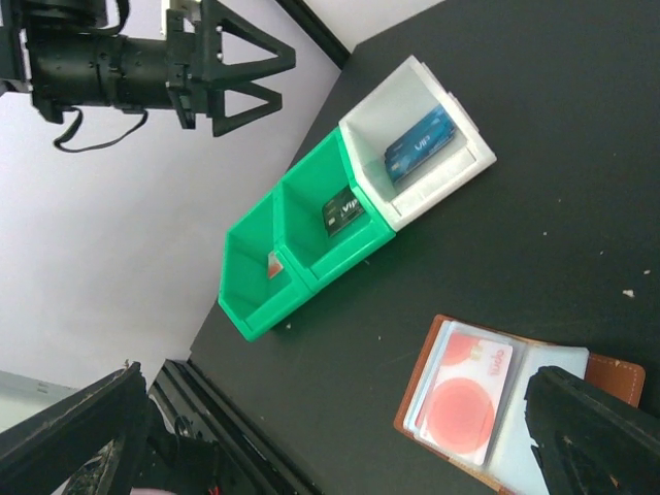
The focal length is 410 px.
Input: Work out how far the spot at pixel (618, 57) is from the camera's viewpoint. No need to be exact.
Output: approximately 36 centimetres
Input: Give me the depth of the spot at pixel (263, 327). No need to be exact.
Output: approximately 51 centimetres
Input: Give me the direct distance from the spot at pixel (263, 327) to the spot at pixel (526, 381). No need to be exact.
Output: approximately 32 centimetres
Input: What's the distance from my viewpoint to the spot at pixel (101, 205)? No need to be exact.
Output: approximately 66 centimetres
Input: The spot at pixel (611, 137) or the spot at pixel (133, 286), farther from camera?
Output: the spot at pixel (133, 286)
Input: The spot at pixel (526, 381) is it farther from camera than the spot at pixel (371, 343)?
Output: no
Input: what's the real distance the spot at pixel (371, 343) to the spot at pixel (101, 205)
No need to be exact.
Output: approximately 52 centimetres
